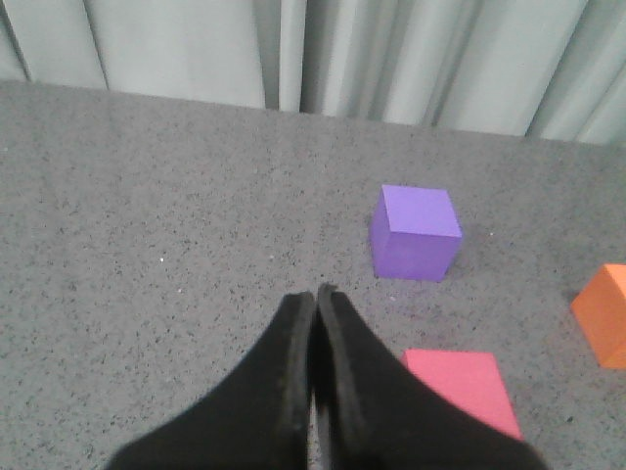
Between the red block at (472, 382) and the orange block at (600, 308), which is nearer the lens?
red block
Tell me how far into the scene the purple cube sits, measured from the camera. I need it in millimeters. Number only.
393
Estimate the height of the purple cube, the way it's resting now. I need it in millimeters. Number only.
60
